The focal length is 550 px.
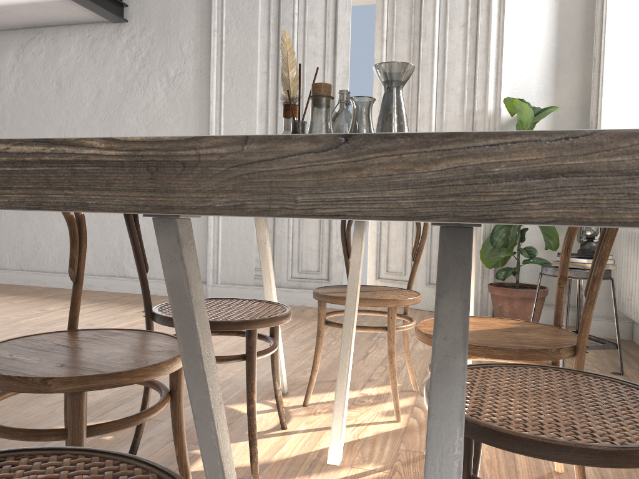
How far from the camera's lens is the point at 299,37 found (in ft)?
15.0

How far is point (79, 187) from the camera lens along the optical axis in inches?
8.7

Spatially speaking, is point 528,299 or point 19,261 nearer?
point 528,299

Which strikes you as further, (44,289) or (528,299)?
(44,289)

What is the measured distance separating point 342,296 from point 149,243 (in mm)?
3341

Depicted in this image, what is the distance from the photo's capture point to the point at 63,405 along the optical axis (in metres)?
2.12

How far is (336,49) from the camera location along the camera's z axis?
448 cm

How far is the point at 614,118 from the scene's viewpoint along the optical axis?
3.60 metres

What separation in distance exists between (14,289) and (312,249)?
9.22ft

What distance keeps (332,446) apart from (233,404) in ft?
2.04

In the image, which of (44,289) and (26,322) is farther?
(44,289)

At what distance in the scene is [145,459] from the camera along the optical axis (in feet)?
2.20

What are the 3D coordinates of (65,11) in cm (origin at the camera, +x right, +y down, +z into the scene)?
(-220, -202, 479)

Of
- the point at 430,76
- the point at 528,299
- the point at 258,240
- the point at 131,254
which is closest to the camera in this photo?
the point at 258,240

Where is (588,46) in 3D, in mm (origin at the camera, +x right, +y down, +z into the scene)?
(1919, -1414, 3954)

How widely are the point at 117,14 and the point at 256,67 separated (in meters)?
1.34

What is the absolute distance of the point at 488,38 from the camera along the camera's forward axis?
4.15 metres

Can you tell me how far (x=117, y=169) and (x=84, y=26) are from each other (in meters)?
5.68

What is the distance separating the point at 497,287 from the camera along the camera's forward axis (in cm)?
369

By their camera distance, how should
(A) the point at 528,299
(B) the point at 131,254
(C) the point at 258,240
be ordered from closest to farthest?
(C) the point at 258,240
(A) the point at 528,299
(B) the point at 131,254

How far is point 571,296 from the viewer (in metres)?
4.05

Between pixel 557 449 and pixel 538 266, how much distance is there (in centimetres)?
359

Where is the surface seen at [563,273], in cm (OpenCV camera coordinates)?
(71, 9, 161)
